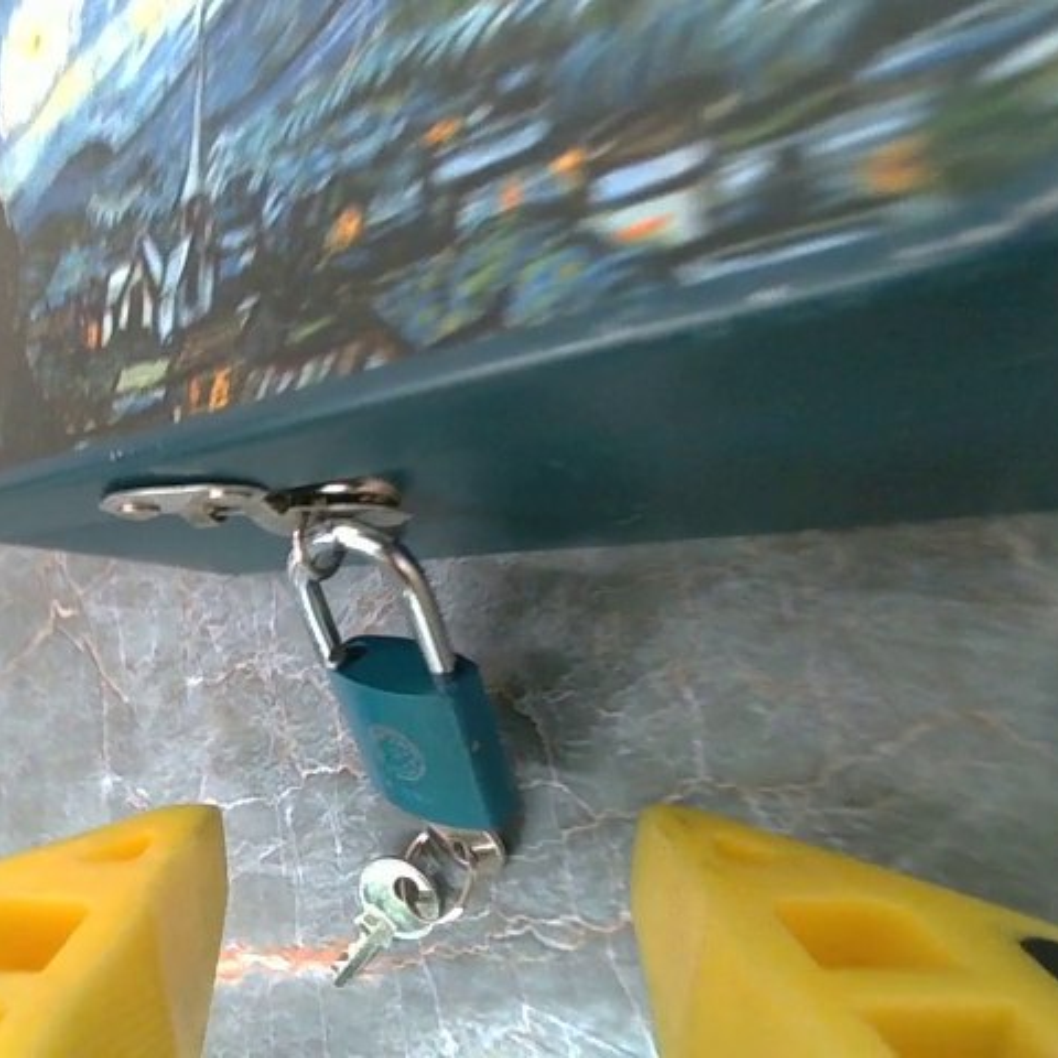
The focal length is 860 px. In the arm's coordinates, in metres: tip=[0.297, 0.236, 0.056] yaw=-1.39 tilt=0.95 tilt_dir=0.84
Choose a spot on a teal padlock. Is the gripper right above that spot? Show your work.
Teal padlock: at (419, 739)
Spot straight below the gripper: (614, 820)
Offset right in the picture ≈ -0.015 m
Offset up in the picture ≈ 0.011 m
Picture right, in the arm's axes = (cos(yaw), sin(yaw)) = (cos(-1.39), sin(-1.39)) = (0.180, -0.984)
Picture up, in the arm's axes = (-sin(yaw), cos(yaw)) = (0.984, 0.180)
Move = offset right * picture right + offset up * picture up = -0.015 * (0.180, -0.984) + 0.011 * (0.984, 0.180) = (0.008, 0.017) m
Target = tip + move = (0.297, 0.236) + (0.008, 0.017) = (0.305, 0.253) m
Distance to move = sqrt(0.008^2 + 0.017^2) = 0.019 m
Lined up (within 0.02 m)? 0.019 < 0.02, so yes
